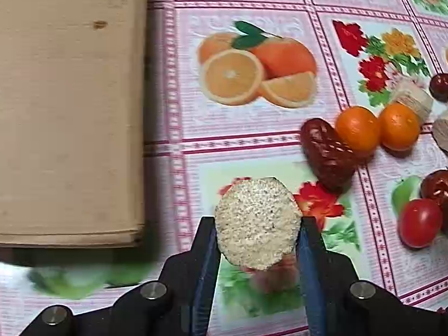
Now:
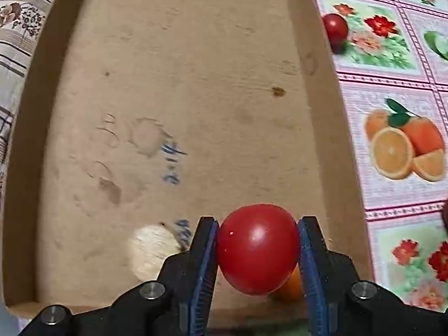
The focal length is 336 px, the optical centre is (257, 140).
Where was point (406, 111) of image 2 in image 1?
[262, 32]
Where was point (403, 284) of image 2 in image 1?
hidden
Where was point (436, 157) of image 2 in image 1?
[300, 81]
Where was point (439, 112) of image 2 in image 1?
[313, 33]
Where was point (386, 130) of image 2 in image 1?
[228, 52]
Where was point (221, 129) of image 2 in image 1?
[32, 65]
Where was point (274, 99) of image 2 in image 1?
[94, 32]
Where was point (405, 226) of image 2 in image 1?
[241, 160]
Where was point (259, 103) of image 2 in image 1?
[76, 37]
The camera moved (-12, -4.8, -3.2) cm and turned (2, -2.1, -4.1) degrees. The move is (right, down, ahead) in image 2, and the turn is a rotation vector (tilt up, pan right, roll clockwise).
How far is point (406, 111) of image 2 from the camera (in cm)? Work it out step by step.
Match in image 1: (262, 32)
Lens distortion: too large to triangulate
Depth: about 29.0 cm
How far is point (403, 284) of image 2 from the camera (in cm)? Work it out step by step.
Match in image 1: hidden, so can't triangulate
Depth: about 22.0 cm
